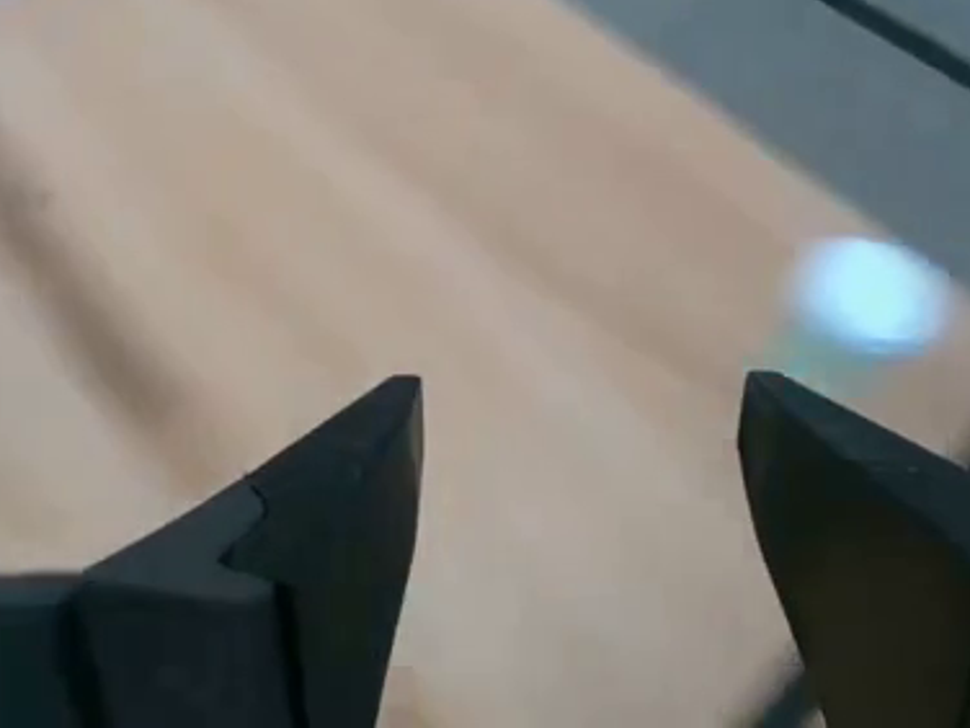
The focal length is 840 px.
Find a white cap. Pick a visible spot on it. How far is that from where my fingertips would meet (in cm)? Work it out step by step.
Where the fingertips would meet: at (590, 411), depth ≈ 10.9 cm
White cap: at (870, 290), depth ≈ 25.7 cm
Forward = object depth - fingertip depth = 25.7 - 10.9 = 14.8 cm
Right of the fingertips ≈ 10.1 cm
Down from the fingertips ≈ -1.2 cm
Straight-line distance = sqrt(forward^2 + right^2 + down^2) = sqrt(14.8^2 + 10.1^2 + (-1.2)^2) = 18.0 cm
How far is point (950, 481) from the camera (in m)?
0.074
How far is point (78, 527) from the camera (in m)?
0.353
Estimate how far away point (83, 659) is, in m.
0.037
